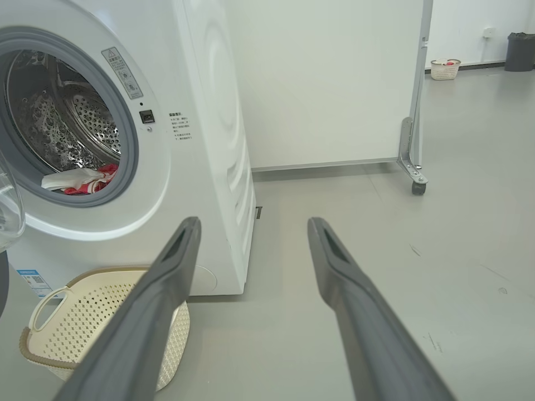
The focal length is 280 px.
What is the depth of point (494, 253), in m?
0.70
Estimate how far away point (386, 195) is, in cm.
99.5
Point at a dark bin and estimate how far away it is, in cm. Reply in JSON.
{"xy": [524, 51], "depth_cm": 206.4}
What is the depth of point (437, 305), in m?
0.60
